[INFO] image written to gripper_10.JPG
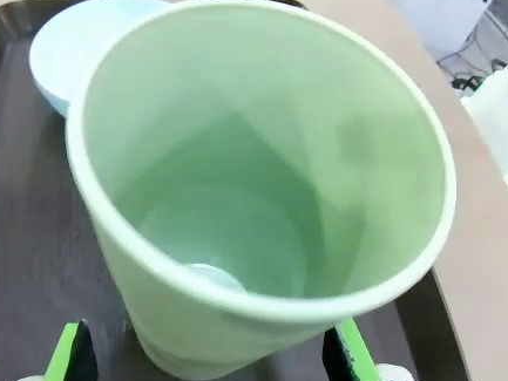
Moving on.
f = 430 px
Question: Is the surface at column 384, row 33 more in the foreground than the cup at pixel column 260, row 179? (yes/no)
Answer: No.

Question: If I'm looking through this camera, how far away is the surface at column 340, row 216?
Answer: 13.4 cm.

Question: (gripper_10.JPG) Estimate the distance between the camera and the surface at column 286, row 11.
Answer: 11.3 cm.

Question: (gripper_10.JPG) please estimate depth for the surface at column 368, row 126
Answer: 12.1 cm.

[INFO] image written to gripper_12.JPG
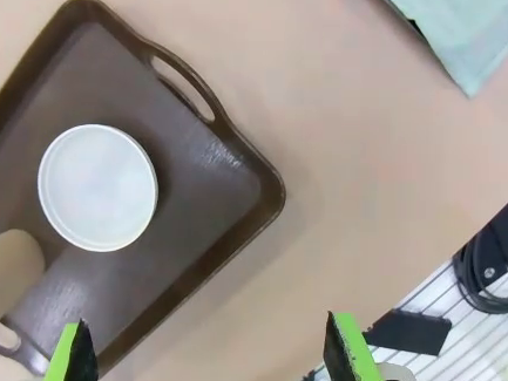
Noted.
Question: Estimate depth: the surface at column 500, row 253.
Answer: 53.4 cm.

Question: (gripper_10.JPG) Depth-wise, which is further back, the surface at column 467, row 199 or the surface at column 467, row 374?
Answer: The surface at column 467, row 199.

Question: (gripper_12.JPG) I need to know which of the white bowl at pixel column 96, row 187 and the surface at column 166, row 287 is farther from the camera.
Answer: The surface at column 166, row 287.

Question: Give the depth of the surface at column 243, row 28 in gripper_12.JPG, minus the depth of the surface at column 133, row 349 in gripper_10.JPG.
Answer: 16.8 cm.

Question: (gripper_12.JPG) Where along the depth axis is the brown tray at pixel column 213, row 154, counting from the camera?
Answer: 39.6 cm.

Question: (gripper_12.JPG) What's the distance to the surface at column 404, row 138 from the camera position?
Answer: 38.4 cm.

